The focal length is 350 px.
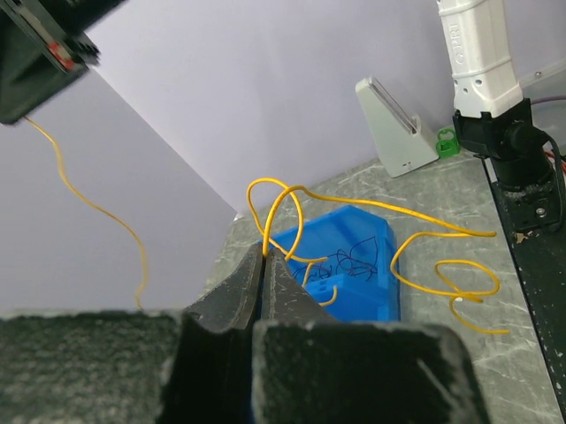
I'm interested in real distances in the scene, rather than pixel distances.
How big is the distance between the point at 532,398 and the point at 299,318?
0.394m

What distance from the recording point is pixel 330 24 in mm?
690

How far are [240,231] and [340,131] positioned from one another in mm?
406

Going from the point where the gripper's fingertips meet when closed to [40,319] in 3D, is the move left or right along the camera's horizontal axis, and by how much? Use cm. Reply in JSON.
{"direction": "left", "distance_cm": 1.9}

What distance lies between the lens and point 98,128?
83.8 cm

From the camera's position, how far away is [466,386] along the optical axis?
0.031 meters

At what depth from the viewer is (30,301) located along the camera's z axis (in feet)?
2.042

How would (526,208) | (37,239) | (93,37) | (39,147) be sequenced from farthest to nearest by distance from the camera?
(93,37), (39,147), (37,239), (526,208)

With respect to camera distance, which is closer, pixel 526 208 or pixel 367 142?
pixel 526 208

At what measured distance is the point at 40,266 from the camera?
0.651 metres

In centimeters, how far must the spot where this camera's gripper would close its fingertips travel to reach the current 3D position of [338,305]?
35.1

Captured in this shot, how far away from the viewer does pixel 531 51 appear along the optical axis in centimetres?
64.9

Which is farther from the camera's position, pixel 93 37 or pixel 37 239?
pixel 93 37

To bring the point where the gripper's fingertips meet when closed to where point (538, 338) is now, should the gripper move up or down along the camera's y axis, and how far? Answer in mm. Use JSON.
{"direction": "down", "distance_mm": 118}

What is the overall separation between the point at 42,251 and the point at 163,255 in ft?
0.875

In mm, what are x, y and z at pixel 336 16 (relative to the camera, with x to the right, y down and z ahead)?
(108, -391, 678)

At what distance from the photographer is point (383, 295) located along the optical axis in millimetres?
464

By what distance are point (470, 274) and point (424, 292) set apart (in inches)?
2.57

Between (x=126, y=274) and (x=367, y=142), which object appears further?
(x=367, y=142)

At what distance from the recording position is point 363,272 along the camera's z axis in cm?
59.2

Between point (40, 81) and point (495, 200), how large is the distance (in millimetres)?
593

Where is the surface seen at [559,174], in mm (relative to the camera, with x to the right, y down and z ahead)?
(377, -54, 465)

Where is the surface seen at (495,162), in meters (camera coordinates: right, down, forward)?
(0.303, -0.073, 0.486)

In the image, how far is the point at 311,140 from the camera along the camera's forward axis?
0.879m

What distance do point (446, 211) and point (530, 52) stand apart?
0.369 metres

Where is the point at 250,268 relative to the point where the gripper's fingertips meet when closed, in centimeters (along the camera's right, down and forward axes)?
(-0.4, 0.0, -3.5)

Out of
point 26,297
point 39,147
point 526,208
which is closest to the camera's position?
point 526,208
